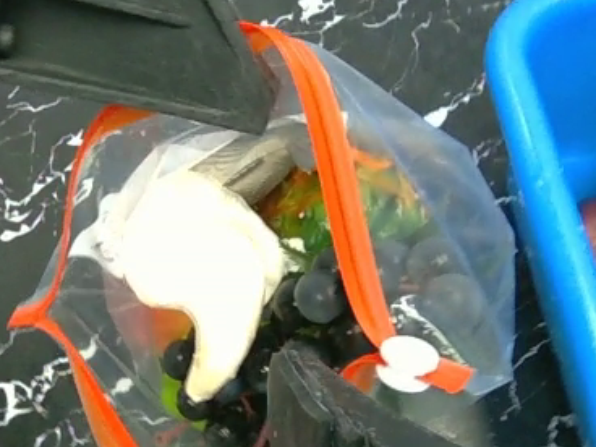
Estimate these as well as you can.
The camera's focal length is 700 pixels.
Compare the depth of the surface at x=353, y=248 and the surface at x=509, y=190; which is closer to the camera?
the surface at x=353, y=248
depth from camera for the surface at x=140, y=212
210 millimetres
Is it more than 900 millimetres from the camera to the surface at x=569, y=99? Return a boolean.
false
Say which is more distant from the camera: the surface at x=297, y=395 or the surface at x=344, y=156.
the surface at x=344, y=156
Let me know the depth of the surface at x=538, y=446.
395 millimetres
Quick check: how far is the surface at x=353, y=248 from the surface at x=140, y=212?
67 millimetres
distance from the surface at x=297, y=395 to the surface at x=344, y=156?
82 millimetres
